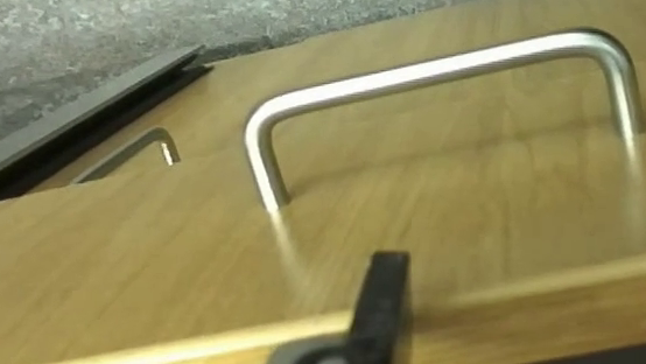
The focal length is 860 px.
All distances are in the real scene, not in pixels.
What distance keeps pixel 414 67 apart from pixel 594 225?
0.238 feet

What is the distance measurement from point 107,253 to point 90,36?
2.846 ft

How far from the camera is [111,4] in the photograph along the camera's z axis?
1.052m

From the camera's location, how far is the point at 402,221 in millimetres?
208

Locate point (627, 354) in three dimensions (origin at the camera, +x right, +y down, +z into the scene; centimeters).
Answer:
(5.9, 3.4, 16.0)

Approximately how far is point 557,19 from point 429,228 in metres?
0.480

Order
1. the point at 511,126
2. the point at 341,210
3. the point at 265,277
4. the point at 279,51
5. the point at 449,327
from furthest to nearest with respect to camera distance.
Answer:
1. the point at 279,51
2. the point at 511,126
3. the point at 341,210
4. the point at 265,277
5. the point at 449,327

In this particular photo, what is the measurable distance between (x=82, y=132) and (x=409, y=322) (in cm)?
53.8

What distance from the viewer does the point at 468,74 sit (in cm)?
22.0

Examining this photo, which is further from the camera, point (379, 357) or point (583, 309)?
point (583, 309)

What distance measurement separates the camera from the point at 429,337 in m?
0.167

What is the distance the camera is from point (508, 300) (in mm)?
161

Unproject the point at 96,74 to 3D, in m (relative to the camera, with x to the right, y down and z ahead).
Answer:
(-0.266, -0.130, 1.086)

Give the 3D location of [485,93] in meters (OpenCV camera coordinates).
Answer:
(0.057, -0.031, 0.298)

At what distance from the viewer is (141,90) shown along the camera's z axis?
30.06 inches

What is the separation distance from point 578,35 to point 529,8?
20.63 inches

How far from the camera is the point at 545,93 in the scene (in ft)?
0.908

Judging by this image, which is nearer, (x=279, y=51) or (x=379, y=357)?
(x=379, y=357)

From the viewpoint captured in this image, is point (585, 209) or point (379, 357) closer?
point (379, 357)

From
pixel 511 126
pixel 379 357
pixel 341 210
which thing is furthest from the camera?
pixel 511 126

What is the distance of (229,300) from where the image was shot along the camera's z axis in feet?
0.638

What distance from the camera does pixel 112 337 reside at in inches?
7.67
